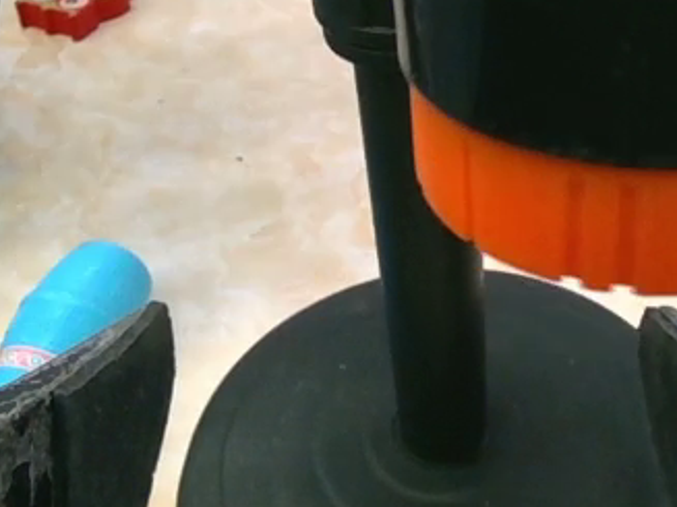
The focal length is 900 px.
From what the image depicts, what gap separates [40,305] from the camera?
358 mm

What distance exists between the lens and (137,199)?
0.471m

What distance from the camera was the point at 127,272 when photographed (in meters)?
0.380

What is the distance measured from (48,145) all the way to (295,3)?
212 mm

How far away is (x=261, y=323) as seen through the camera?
40.5 centimetres

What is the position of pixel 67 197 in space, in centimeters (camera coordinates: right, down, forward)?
(-13.7, -2.9, 47.2)

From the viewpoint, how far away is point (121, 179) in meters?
0.483

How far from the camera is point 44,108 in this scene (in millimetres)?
535

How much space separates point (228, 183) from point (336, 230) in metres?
0.069

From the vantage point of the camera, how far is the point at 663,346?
13.2cm

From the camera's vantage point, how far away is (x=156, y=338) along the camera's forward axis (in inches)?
5.62

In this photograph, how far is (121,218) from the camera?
461mm

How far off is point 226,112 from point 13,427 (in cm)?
44.1

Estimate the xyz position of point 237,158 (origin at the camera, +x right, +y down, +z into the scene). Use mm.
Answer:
(-54, -52, 496)

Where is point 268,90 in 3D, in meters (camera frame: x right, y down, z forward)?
(-0.041, -0.099, 0.545)
